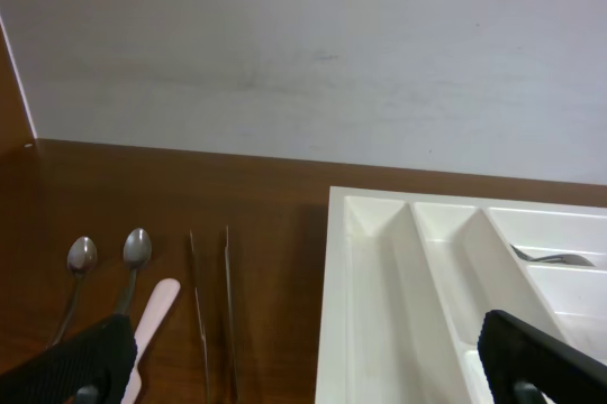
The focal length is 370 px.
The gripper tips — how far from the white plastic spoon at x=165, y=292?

The white plastic spoon at x=165, y=292 sits 0.277 metres from the gripper's fingertips.

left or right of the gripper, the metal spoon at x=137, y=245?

In the photo, the metal spoon at x=137, y=245 is found to the left of the gripper.

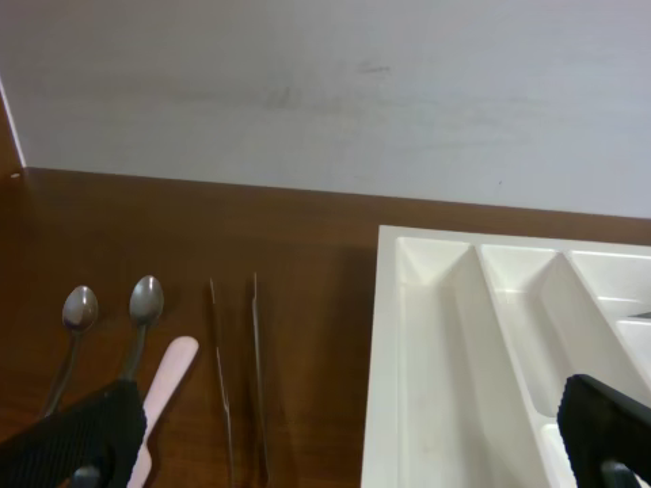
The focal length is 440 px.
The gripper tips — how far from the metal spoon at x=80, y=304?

The metal spoon at x=80, y=304 sits 0.351 metres from the gripper's fingertips.

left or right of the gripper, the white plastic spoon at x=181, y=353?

In the photo, the white plastic spoon at x=181, y=353 is found to the left of the gripper.

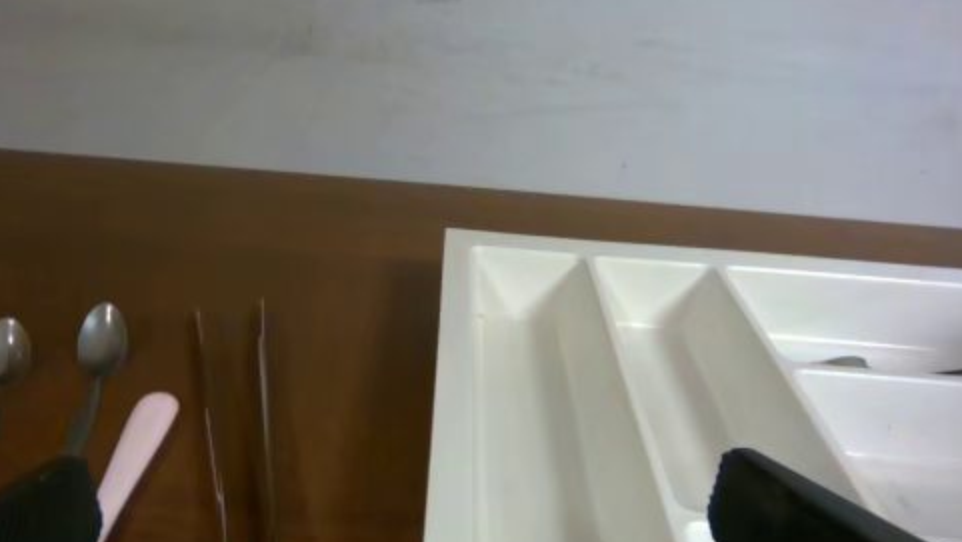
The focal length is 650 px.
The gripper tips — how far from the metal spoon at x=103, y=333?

The metal spoon at x=103, y=333 sits 0.329 metres from the gripper's fingertips.

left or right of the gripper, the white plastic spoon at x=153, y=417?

In the photo, the white plastic spoon at x=153, y=417 is found to the left of the gripper.

